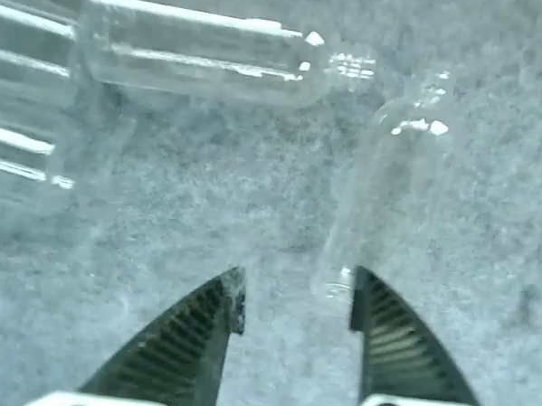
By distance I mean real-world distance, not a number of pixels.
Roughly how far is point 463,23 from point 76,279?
220 millimetres

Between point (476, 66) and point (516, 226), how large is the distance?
3.35 inches

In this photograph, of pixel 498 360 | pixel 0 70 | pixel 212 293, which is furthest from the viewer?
pixel 498 360

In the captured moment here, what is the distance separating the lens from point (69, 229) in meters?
0.19

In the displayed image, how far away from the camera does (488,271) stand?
0.705 feet

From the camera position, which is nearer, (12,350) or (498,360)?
(12,350)

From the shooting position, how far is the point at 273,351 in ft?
0.68

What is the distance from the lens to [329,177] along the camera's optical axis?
7.76 inches

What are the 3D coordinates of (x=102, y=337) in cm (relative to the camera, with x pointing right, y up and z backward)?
(-8.0, -6.4, -19.6)

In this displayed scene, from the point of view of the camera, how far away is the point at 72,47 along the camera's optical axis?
177 millimetres

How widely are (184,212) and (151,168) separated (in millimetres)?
25

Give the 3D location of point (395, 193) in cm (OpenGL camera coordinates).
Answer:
(6.2, 0.5, -20.2)

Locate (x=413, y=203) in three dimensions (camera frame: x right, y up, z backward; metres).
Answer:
(0.071, 0.000, -0.204)

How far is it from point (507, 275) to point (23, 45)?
0.26 meters

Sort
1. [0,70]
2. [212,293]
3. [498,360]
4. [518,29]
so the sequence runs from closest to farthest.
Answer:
[212,293] < [0,70] < [518,29] < [498,360]

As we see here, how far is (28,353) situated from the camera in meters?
0.19

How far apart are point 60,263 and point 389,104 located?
0.560 ft

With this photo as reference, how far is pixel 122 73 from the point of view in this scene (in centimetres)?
18.0

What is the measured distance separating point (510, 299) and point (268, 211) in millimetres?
141

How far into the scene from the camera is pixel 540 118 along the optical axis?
0.21 m

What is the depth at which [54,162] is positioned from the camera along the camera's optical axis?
18.2 centimetres

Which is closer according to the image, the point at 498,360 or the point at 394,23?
the point at 394,23
